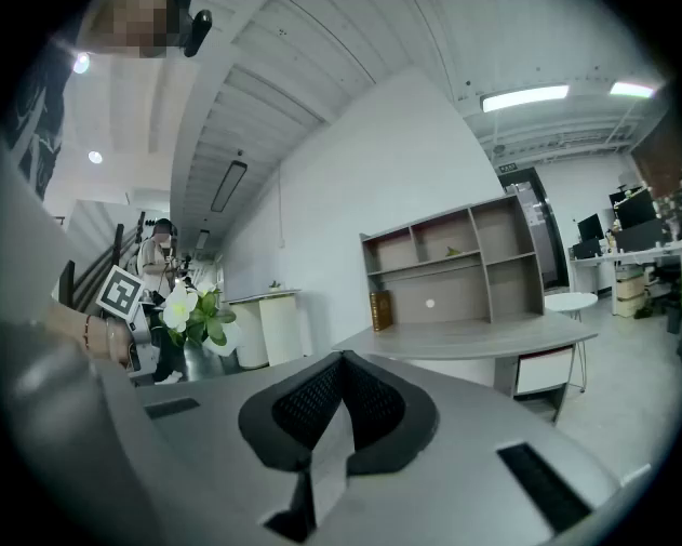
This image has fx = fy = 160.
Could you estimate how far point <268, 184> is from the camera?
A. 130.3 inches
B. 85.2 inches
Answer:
B.
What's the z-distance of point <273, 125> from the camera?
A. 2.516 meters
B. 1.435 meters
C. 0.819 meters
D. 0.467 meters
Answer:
B.
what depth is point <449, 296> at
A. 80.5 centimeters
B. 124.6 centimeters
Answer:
A.
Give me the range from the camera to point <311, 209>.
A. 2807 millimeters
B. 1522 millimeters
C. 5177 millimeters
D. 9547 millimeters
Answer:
B.
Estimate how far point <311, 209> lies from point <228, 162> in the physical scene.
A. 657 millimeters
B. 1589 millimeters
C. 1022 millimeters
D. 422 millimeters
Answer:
B.
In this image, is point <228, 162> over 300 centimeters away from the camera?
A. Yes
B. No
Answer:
B.
